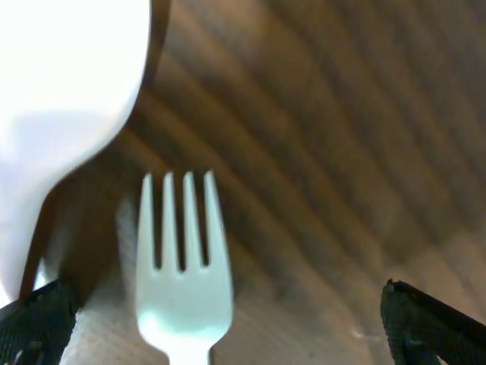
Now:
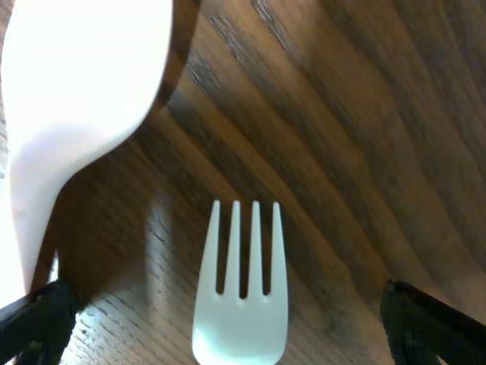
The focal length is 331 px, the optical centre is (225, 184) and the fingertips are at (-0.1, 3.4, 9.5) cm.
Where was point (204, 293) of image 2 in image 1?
[143, 272]
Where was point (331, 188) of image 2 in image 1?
[262, 153]
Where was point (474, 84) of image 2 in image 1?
[390, 38]
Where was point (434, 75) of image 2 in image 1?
[351, 31]
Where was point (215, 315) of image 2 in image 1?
[158, 293]
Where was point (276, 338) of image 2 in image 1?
[219, 310]
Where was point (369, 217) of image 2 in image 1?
[304, 179]
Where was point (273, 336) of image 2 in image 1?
[216, 308]
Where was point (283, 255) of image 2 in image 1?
[219, 224]
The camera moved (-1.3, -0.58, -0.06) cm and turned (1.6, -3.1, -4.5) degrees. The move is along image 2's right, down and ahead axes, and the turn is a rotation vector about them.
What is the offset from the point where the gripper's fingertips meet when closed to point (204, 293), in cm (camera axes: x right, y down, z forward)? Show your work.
Same point in image 1: (143, 272)
Lens distortion: small
Corrected for the turn = (143, 272) rotated by (-1.6, 3.1, 4.5) degrees = (154, 275)
Shift in x = 154 - 204 = -50 px
Pixels from centre = 154 - 225 = -71 px
Depth = (focal length * move right - pixels from centre * move ahead) / shift = (331 * (-1.3) - (-71) * (-0.06)) / (-50) = (-430.3 - 4.26) / (-50) = -434.56 / (-50) = 8.7 cm
Right of the camera = (x - centre x) * depth / focal length = (204 - 225) * 8.7 / 331 = -0.6 cm
Down from the camera = (y - centre y) * depth / focal length = (293 - 184) * 8.7 / 331 = 2.9 cm
From the fingertips = (right, down, depth) - fingertips = (-0.6, 2.9, 8.7) - (-0.1, 3.4, 9.5) = (-0.5, -0.5, -0.8) cm
If I closed now, would that point be between the fingertips? yes
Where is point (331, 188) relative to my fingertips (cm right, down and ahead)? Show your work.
Same point in image 1: (262, 153)
Lens distortion: small
Corrected for the turn = (262, 153) rotated by (-1.6, 3.1, 4.5) degrees = (282, 166)
Shift in x = 282 - 331 = -49 px
Pixels from centre = 282 - 225 = 57 px
Depth = (focal length * move right - pixels from centre * move ahead) / shift = (331 * (-1.3) - 57 * (-0.06)) / (-49) = (-430.3 - (-3.42)) / (-49) = -426.88 / (-49) = 8.7 cm
Right of the camera = (x - centre x) * depth / focal length = (331 - 225) * 8.7 / 331 = 2.8 cm
Down from the camera = (y - centre y) * depth / focal length = (188 - 184) * 8.7 / 331 = 0.1 cm
From the fingertips = (right, down, depth) - fingertips = (2.8, 0.1, 8.7) - (-0.1, 3.4, 9.5) = (2.9, -3.3, -0.8) cm
If I closed now, would that point be between the fingertips? no
